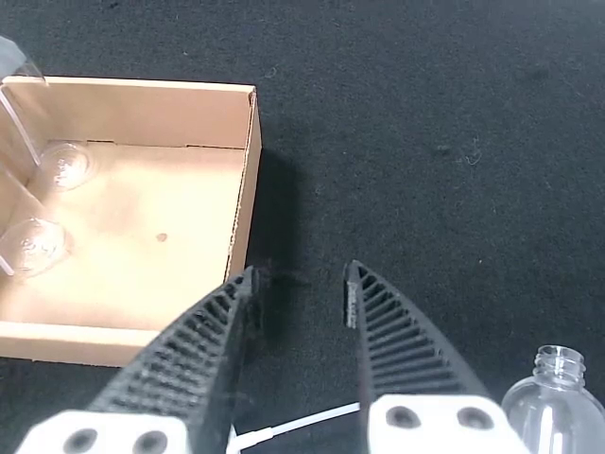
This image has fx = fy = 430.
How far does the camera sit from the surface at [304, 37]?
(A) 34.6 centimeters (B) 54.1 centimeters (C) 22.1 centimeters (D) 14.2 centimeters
(A) 34.6 centimeters
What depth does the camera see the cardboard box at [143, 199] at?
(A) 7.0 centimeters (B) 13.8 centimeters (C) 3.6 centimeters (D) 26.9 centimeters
(D) 26.9 centimeters
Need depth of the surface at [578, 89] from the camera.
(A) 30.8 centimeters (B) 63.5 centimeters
(A) 30.8 centimeters
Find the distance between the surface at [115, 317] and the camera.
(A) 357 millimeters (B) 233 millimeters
(B) 233 millimeters
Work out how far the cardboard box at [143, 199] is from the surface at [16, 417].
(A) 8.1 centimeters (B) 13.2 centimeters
(B) 13.2 centimeters
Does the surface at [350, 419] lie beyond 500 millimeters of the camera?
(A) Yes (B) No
(B) No
